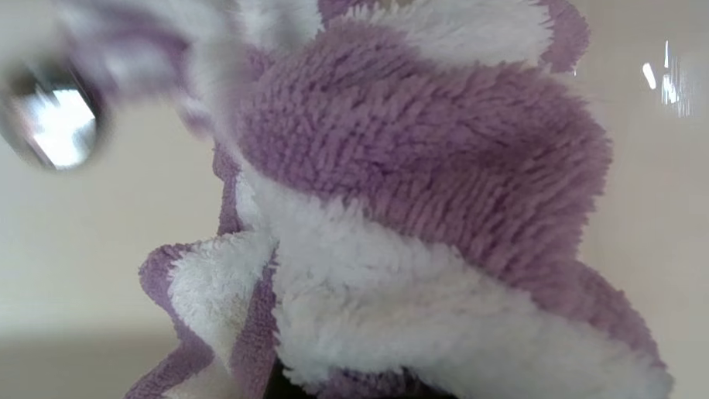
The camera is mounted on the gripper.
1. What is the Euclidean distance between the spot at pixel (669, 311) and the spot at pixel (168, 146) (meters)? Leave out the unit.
0.316
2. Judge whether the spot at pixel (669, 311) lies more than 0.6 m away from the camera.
No.
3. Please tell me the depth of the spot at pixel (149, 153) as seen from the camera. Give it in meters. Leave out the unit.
0.333
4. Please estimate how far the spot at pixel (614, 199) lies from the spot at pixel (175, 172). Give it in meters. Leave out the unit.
0.269
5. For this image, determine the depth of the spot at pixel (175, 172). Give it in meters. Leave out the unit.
0.335
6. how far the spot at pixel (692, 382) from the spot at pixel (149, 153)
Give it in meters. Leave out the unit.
0.355
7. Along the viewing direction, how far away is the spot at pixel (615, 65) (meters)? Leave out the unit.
0.239
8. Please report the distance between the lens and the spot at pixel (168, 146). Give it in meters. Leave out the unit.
0.330
